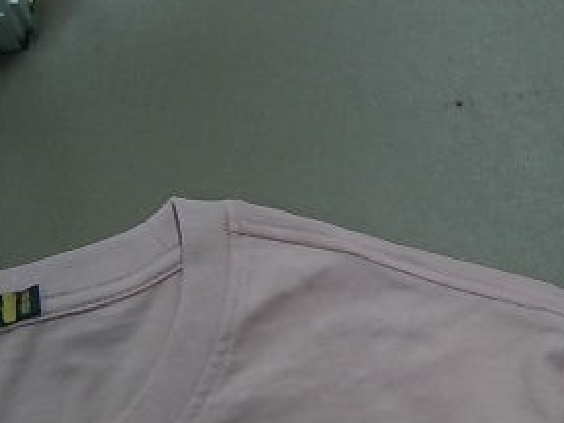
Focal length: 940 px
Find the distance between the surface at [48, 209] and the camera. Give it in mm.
Estimated at 346 mm.
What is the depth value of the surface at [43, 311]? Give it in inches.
The depth is 13 in.
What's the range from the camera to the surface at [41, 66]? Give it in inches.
Around 15 in.
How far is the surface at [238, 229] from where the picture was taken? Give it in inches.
The surface at [238, 229] sits about 13 in away.
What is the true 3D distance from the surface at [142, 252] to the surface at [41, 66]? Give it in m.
0.09 m or so.
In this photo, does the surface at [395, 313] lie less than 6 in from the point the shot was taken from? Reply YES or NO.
NO.
